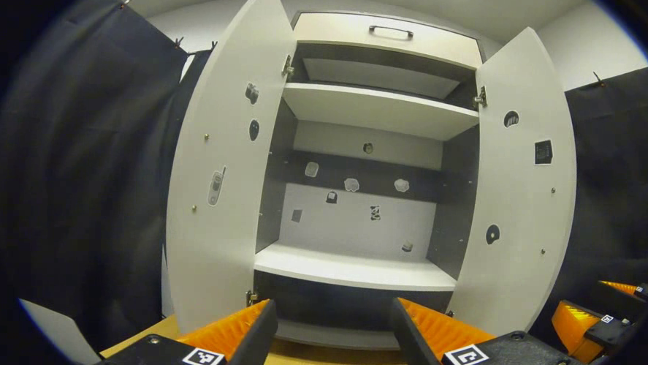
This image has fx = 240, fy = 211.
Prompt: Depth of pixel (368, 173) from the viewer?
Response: Approximately 72.4 centimetres.

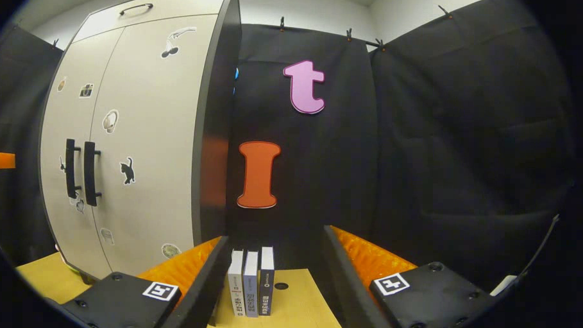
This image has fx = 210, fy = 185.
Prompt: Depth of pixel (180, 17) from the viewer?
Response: Approximately 28.7 centimetres.

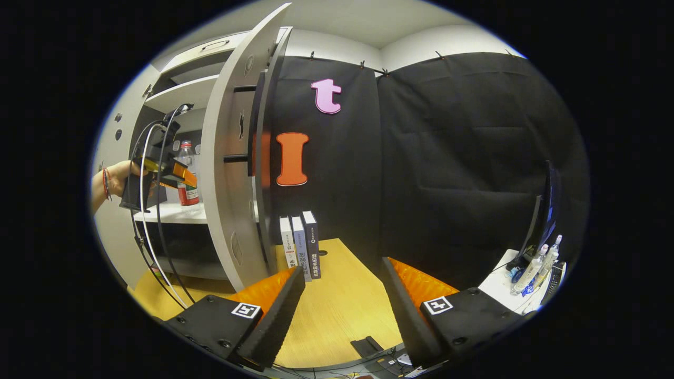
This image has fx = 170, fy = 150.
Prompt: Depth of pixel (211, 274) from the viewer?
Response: Approximately 33.8 centimetres.

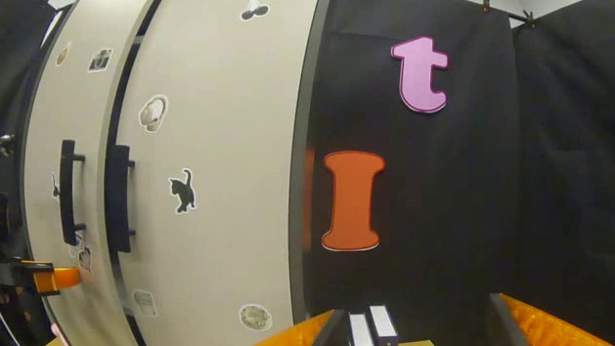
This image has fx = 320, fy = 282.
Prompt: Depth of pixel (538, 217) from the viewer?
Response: Approximately 77.0 centimetres.

